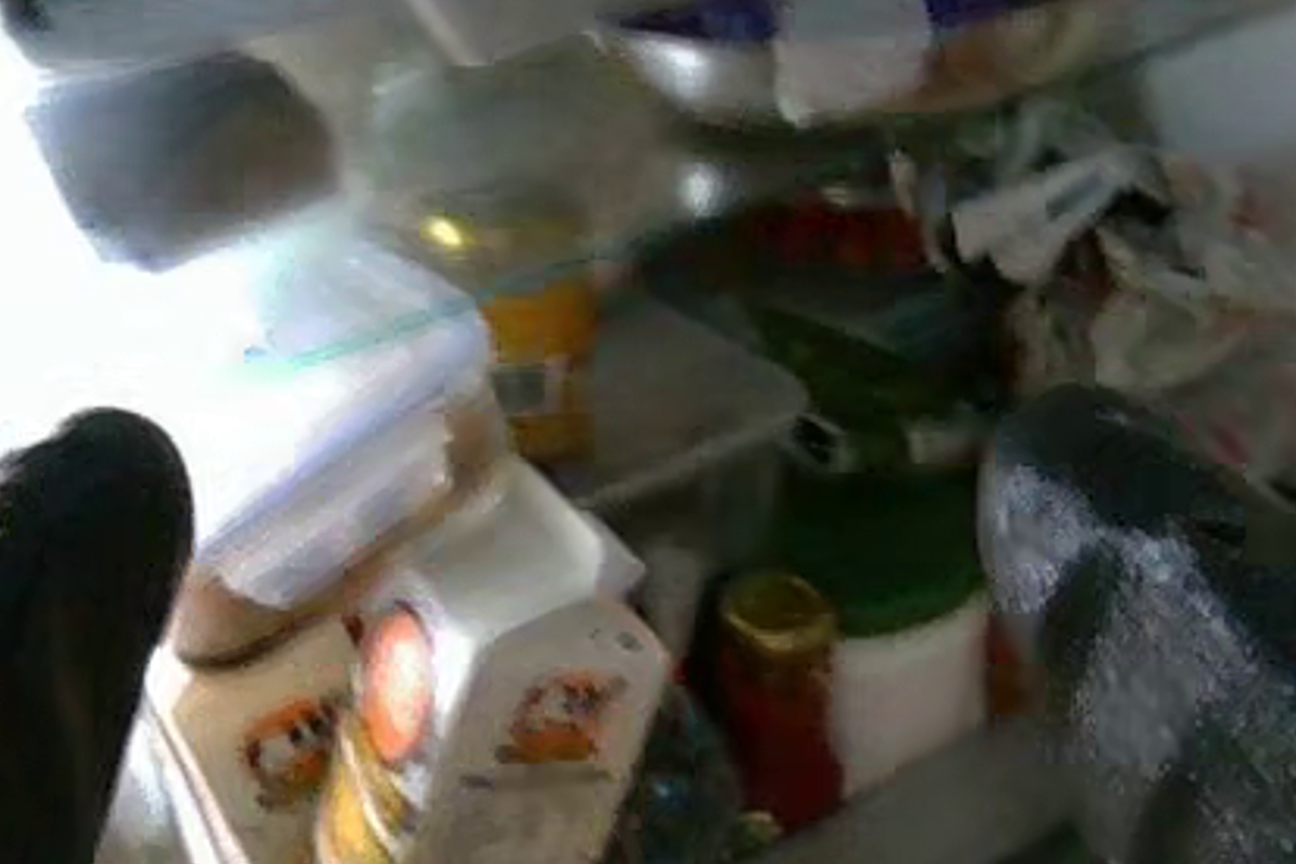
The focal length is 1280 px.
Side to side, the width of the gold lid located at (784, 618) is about 38 millimetres.
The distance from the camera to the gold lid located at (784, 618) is 430 millimetres.
